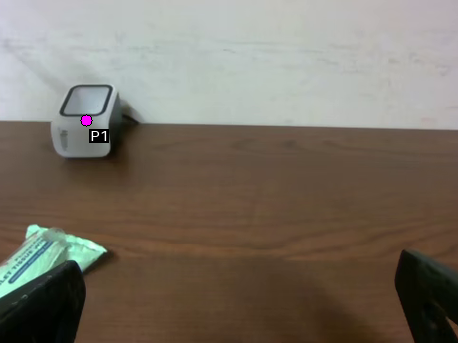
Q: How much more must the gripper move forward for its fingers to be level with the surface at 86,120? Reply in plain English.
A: Roughly 377 mm.
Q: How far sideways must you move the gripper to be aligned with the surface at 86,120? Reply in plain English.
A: I'd say 222 mm to the left.
